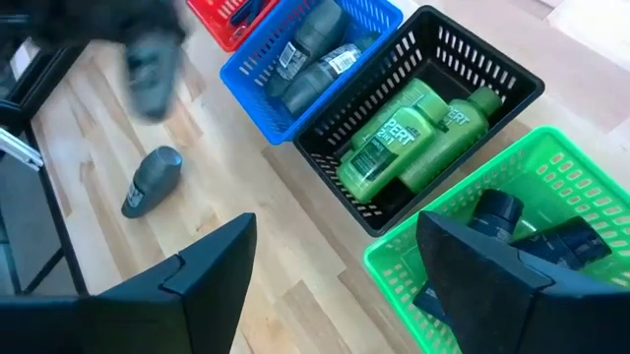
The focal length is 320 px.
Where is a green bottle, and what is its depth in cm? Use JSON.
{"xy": [463, 127], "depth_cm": 24.5}
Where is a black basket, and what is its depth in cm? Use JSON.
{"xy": [434, 52], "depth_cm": 28.0}
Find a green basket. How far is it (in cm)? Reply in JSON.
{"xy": [541, 170], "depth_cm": 23.0}
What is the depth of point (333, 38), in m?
0.310
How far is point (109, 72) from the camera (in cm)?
50.5
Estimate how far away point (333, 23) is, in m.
0.304
